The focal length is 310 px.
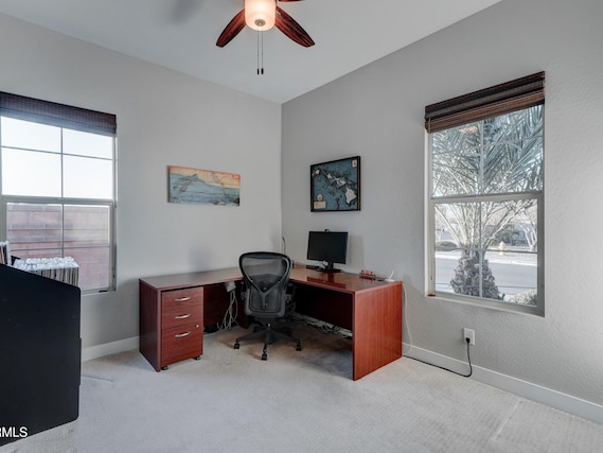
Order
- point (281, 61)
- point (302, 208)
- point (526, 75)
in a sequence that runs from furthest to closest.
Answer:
point (302, 208)
point (281, 61)
point (526, 75)

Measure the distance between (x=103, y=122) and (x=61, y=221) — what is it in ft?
3.11

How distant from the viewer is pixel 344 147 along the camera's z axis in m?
3.44

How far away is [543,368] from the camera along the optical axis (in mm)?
2192

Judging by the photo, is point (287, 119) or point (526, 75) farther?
point (287, 119)

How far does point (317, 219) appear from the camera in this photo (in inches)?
148

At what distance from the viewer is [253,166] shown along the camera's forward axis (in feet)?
12.9

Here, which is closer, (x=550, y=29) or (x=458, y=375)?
(x=550, y=29)

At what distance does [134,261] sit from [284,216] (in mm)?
1911

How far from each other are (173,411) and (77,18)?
2999 mm

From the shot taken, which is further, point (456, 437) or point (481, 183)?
point (481, 183)

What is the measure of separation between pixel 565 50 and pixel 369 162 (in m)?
1.60

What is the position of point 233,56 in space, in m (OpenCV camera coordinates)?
(-0.66, -1.63, 2.96)

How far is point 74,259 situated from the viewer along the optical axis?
2.68 metres

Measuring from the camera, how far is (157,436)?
1.77 m

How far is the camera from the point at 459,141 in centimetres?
266

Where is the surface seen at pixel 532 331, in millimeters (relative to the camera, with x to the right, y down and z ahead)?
(1611, 734, 2233)

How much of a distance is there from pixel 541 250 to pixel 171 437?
8.81ft

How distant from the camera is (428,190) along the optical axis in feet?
9.29

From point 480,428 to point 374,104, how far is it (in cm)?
276

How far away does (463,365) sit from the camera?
2558mm

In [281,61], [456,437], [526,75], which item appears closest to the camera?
[456,437]

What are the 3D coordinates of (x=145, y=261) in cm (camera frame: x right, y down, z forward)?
(-155, 35, 304)
